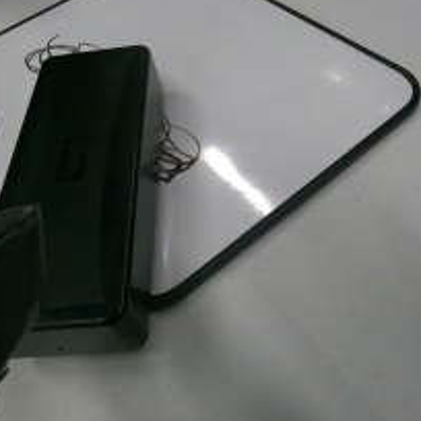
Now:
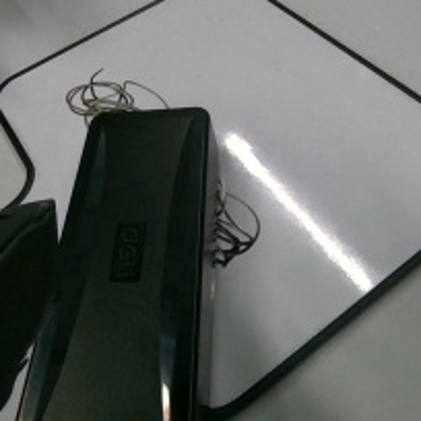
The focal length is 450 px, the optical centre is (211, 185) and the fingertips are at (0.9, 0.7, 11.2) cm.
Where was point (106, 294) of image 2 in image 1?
[53, 190]
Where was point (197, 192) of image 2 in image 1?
[136, 111]
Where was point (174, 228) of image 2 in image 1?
[115, 136]
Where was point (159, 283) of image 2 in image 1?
[101, 181]
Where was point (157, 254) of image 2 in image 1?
[99, 158]
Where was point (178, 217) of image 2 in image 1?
[118, 128]
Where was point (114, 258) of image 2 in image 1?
[61, 164]
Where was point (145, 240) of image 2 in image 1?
[89, 150]
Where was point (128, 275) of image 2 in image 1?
[73, 176]
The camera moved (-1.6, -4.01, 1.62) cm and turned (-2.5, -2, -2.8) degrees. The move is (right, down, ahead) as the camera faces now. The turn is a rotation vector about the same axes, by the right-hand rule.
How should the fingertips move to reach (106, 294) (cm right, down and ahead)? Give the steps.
In image 1: (53, 190)
Lens distortion: small
Corrected for the turn = (53, 190) rotated by (2.5, 2, 2.8) degrees = (71, 163)
Disparity in y = 163 - 294 = -131 px
Pixels from centre = 163 - 185 = -22 px
Depth = (focal length · move down - pixels from centre · move ahead) / disparity = (450 · (-4.01) - (-22) · 1.62) / (-131) = (-1804.5 - (-35.64)) / (-131) = -1768.86 / (-131) = 13.5 cm
Right of the camera = (x - centre x) · depth / focal length = (106 - 211) · 13.5 / 450 = -3.1 cm
Down from the camera = (y - centre y) · depth / focal length = (294 - 185) · 13.5 / 450 = 3.3 cm
From the fingertips = (right, down, depth) - fingertips = (-3.1, 3.3, 13.5) - (0.9, 0.7, 11.2) = (-4.0, 2.6, 2.3) cm
Between the fingers? no
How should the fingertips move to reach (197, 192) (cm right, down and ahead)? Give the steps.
In image 1: (136, 111)
Lens distortion: small
Corrected for the turn = (136, 111) rotated by (2.5, 2, 2.8) degrees = (156, 88)
Disparity in y = 88 - 192 = -104 px
Pixels from centre = 88 - 185 = -97 px
Depth = (focal length · move down - pixels from centre · move ahead) / disparity = (450 · (-4.01) - (-97) · 1.62) / (-104) = (-1804.5 - (-157.14)) / (-104) = -1647.36 / (-104) = 15.8 cm
Right of the camera = (x - centre x) · depth / focal length = (197 - 211) · 15.8 / 450 = -0.5 cm
Down from the camera = (y - centre y) · depth / focal length = (192 - 185) · 15.8 / 450 = 0.2 cm
From the fingertips = (right, down, depth) - fingertips = (-0.5, 0.2, 15.8) - (0.9, 0.7, 11.2) = (-1.4, -0.5, 4.6) cm
Between the fingers? no
